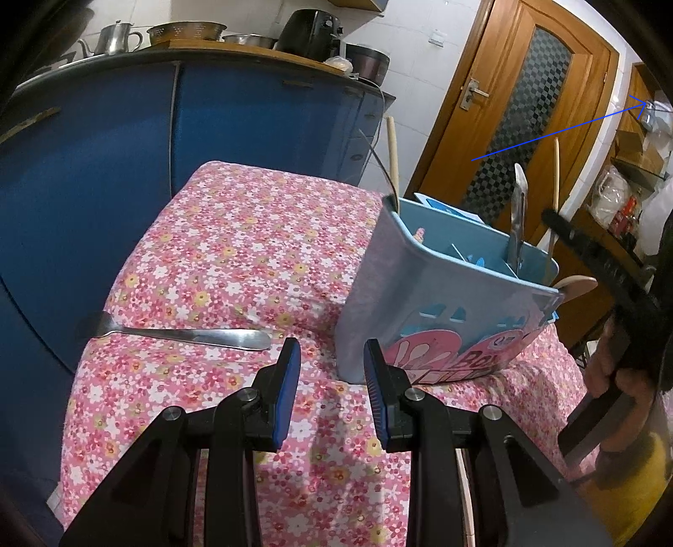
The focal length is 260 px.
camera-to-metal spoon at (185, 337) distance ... 16 cm
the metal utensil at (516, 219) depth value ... 17 cm
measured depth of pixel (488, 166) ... 109 cm
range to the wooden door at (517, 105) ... 83 cm
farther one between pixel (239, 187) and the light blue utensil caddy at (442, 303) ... pixel (239, 187)
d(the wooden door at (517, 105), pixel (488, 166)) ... 40 cm
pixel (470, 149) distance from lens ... 106 cm
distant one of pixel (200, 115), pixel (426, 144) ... pixel (426, 144)
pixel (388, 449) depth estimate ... 7 cm
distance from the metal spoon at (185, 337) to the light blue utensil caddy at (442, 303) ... 17 cm
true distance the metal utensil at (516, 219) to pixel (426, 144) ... 131 cm
